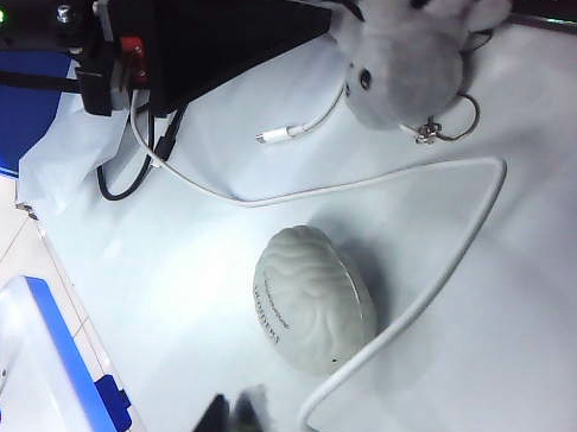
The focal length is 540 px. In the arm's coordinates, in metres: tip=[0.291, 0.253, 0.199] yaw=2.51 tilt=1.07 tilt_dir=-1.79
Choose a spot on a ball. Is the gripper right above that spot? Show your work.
Ball: at (311, 298)
Spot straight below the gripper: (512, 409)
Error right in the picture ≈ -0.066 m
Error up in the picture ≈ 0.043 m
Picture right, in the arm's axes = (cos(yaw), sin(yaw)) = (cos(2.51), sin(2.51)) = (-0.807, 0.590)
Picture up, in the arm's axes = (-sin(yaw), cos(yaw)) = (-0.590, -0.807)
Move = error right * picture right + error up * picture up = -0.066 * (-0.807, 0.590) + 0.043 * (-0.590, -0.807) = (0.028, -0.074) m
New position = tip + move = (0.291, 0.253) + (0.028, -0.074) = (0.319, 0.179) m
Distance to move = sqrt(0.028^2 + (-0.074)^2) = 0.079 m
Lined up (within 0.02 m)? 0.079 >= 0.02, so no
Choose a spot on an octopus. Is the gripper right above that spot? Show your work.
Octopus: at (411, 49)
Spot straight below the gripper: (512, 409)
Error right in the picture ≈ -0.008 m
Error up in the picture ≈ 0.149 m
Picture right, in the arm's axes = (cos(yaw), sin(yaw)) = (cos(2.51), sin(2.51)) = (-0.807, 0.590)
Picture up, in the arm's axes = (-sin(yaw), cos(yaw)) = (-0.590, -0.807)
Move = error right * picture right + error up * picture up = -0.008 * (-0.807, 0.590) + 0.149 * (-0.590, -0.807) = (-0.081, -0.125) m
New position = tip + move = (0.291, 0.253) + (-0.081, -0.125) = (0.210, 0.128) m
Distance to move = sqrt((-0.081)^2 + (-0.125)^2) = 0.149 m
Lined up (within 0.02 m)? 0.149 >= 0.02, so no
